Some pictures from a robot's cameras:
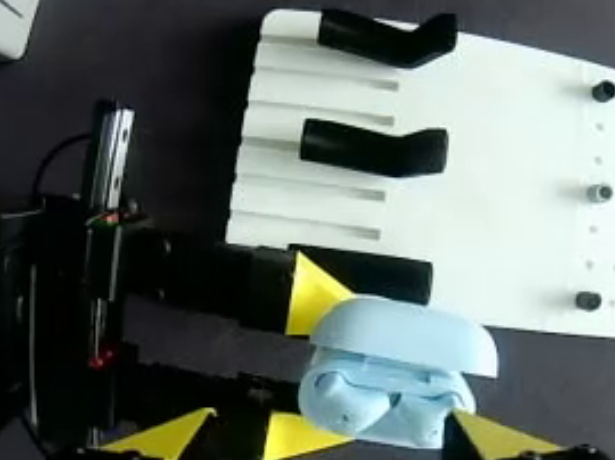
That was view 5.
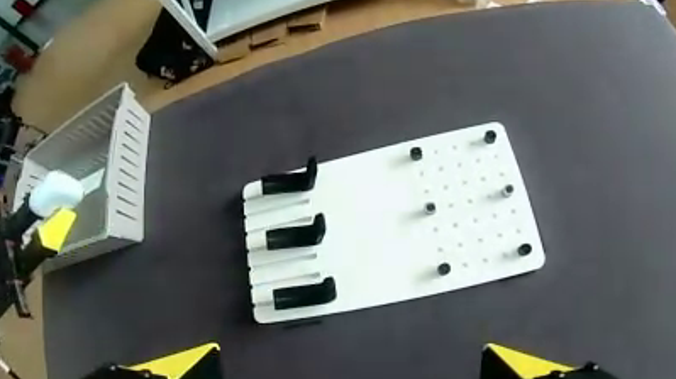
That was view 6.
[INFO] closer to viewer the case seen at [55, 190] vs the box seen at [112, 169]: the case
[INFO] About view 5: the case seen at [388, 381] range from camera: 0.12 m
